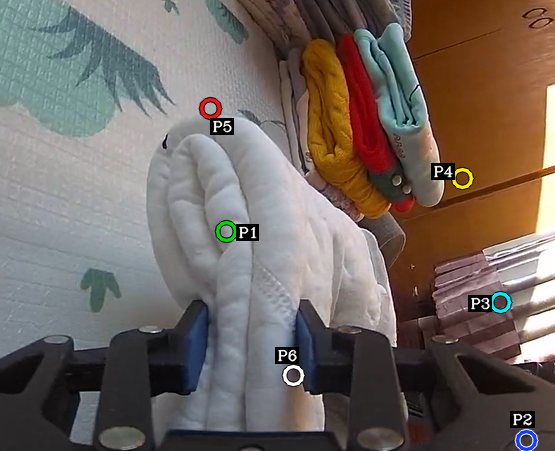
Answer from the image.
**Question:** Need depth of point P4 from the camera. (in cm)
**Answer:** about 125.8 centimeters

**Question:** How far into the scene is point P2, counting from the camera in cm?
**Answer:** about 5.6 centimeters

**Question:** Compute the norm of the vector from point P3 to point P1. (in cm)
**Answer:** about 87.4 centimeters

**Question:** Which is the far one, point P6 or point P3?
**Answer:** point P3

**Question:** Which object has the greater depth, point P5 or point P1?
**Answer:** point P5

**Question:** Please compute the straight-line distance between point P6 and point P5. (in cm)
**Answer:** about 28.7 centimeters

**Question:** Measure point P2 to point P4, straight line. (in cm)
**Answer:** about 132.7 centimeters

